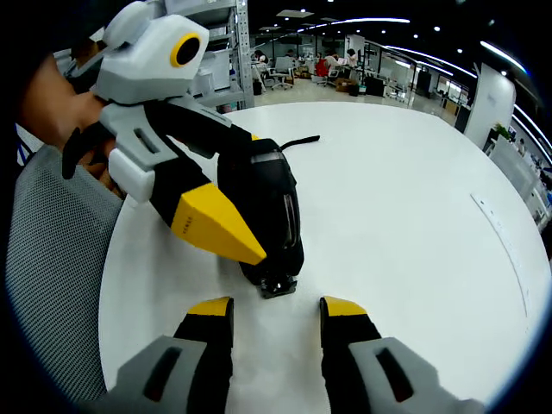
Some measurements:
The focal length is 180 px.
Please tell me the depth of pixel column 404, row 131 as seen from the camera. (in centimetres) 34.0 cm
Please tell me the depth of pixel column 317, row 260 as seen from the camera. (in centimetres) 14.7 cm
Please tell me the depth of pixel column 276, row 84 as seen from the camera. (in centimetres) 340.4 cm
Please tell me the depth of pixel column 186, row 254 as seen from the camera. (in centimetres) 15.4 cm
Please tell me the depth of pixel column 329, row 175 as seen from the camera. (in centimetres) 21.9 cm
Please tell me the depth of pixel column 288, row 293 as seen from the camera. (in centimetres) 12.7 cm
